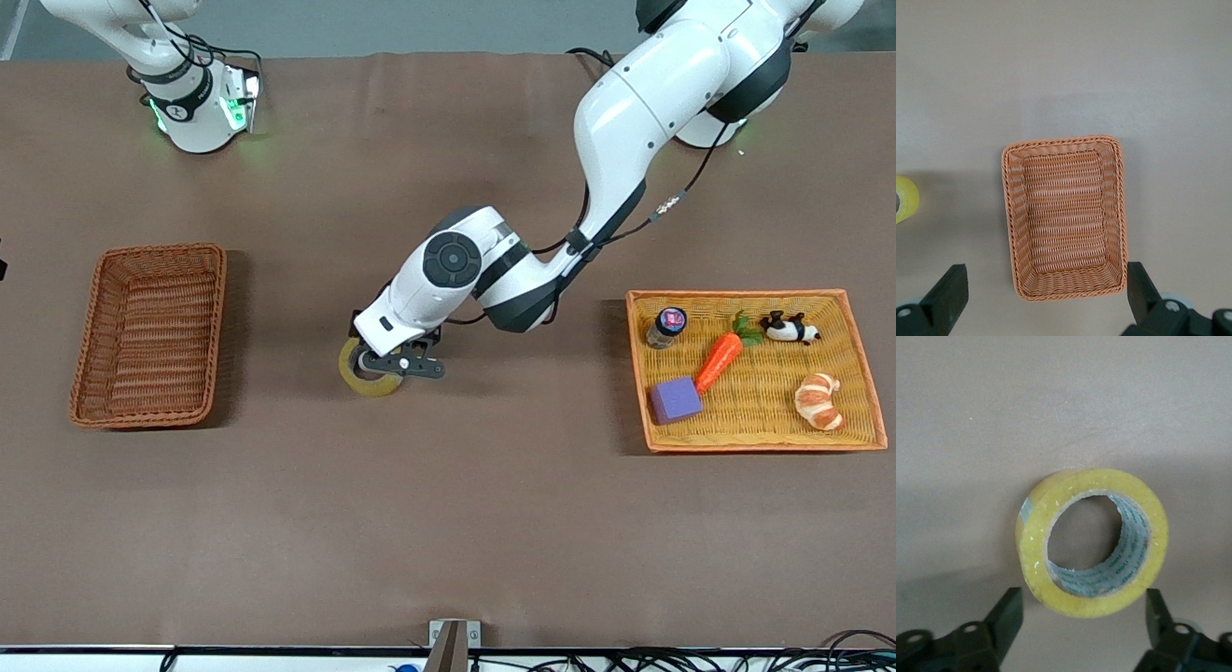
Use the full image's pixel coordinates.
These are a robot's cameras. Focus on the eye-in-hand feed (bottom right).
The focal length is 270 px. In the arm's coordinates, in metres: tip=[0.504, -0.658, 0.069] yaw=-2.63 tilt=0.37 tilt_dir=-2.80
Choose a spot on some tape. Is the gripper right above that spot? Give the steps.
Tape: at (1093, 543)
Where the gripper would land: (1071, 589)
Gap right in the picture ≈ 0.030 m
Gap up in the picture ≈ 0.020 m
Picture right, in the arm's axes = (cos(yaw), sin(yaw)) = (cos(-2.63), sin(-2.63)) = (-0.872, -0.490)
Picture up, in the arm's axes = (-sin(yaw), cos(yaw)) = (0.490, -0.872)
Move = gap right × picture right + gap up × picture up = 0.030 × (-0.872, -0.490) + 0.020 × (0.490, -0.872) = (-0.016, -0.032) m
Target = tip + move = (0.504, -0.658) + (-0.016, -0.032) = (0.488, -0.690) m
Distance to move = √((-0.016)² + (-0.032)²) = 0.036 m
Lined up (within 0.02 m)? 0.036 ≥ 0.02, so no
